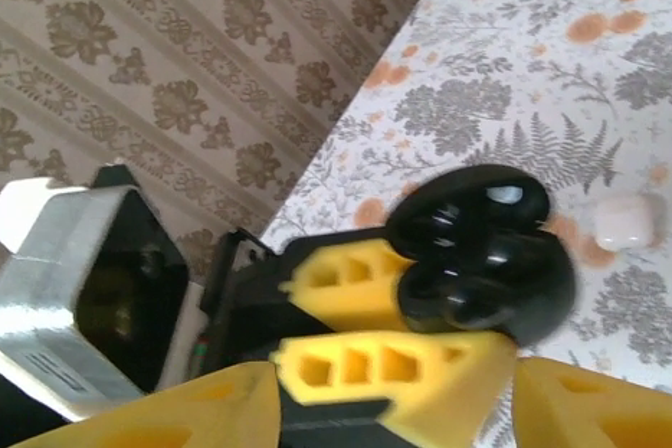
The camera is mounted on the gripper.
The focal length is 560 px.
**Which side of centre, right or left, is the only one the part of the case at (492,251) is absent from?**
Left

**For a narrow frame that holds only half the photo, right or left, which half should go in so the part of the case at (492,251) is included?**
Right

